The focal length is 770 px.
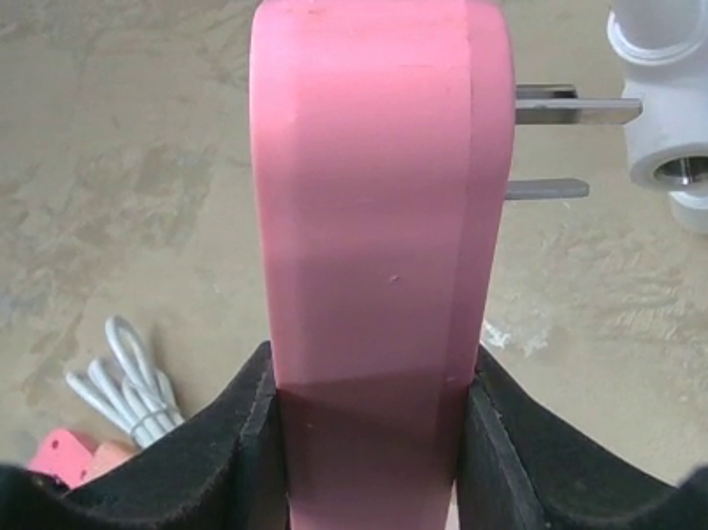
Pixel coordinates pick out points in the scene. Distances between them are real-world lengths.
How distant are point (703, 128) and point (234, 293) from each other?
1.106 feet

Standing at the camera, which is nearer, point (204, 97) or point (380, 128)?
point (380, 128)

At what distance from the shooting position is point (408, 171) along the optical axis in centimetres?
8.6

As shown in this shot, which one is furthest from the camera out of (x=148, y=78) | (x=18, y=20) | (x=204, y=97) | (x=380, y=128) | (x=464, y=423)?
(x=18, y=20)

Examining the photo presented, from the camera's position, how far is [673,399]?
365 mm

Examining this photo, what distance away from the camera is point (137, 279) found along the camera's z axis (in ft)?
1.81

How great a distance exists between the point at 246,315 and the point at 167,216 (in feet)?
0.37

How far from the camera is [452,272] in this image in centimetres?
9.5

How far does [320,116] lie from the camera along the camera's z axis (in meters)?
0.08

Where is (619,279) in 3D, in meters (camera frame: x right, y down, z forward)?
(0.139, 0.008, 0.395)

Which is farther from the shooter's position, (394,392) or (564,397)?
(564,397)

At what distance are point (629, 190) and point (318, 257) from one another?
0.35 meters

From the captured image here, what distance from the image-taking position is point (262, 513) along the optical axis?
8.3 cm

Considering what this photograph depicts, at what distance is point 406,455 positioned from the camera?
0.12 metres

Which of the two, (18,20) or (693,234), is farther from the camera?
(18,20)

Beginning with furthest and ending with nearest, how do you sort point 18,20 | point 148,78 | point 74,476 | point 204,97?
point 18,20, point 148,78, point 204,97, point 74,476

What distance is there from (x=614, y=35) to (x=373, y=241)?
190 millimetres

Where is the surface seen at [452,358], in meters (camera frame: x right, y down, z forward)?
(0.014, 0.013, 0.107)

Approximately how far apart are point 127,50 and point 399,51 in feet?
2.02

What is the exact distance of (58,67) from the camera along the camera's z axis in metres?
0.68

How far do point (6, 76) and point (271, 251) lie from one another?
71.4cm

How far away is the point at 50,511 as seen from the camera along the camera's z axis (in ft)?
0.13

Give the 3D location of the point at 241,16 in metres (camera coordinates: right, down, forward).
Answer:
(-0.088, -0.195, 0.592)
